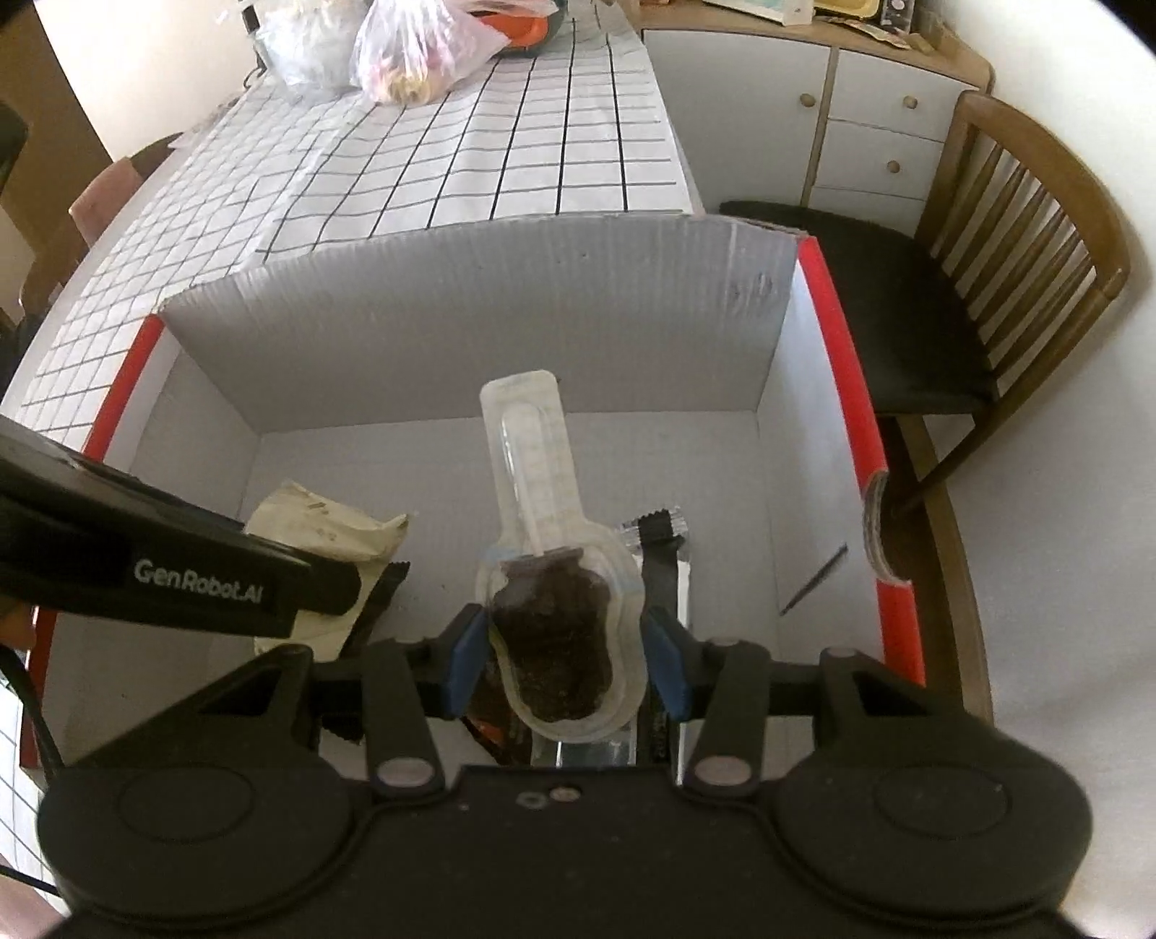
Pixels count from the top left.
gripper aperture needed for the dark snack at (548, 614)?
about 2.7 cm
Estimate the true distance between the cluttered sideboard at (821, 115) and the dark snack at (548, 614).
about 87.7 cm
